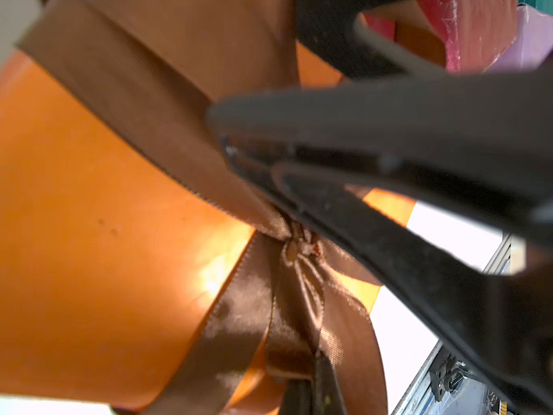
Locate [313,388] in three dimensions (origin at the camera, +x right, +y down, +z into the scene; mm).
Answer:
(11, 49, 74)

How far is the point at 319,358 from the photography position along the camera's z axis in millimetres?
87

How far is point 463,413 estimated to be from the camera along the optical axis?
0.467m

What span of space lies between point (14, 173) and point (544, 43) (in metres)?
0.389

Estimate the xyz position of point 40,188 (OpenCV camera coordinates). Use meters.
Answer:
(-0.049, -0.003, 0.064)

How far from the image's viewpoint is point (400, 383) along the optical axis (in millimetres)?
306

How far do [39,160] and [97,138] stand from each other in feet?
0.036

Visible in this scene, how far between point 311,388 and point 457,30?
177mm

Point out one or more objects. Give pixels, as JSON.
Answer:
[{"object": "brown ribbon", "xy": [162, 104]}]

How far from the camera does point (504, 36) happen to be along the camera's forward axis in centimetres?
18.0

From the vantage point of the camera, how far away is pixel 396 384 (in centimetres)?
29.9

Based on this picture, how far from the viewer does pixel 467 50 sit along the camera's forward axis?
0.482 ft

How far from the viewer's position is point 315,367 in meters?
0.082

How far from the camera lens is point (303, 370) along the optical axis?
0.085 metres
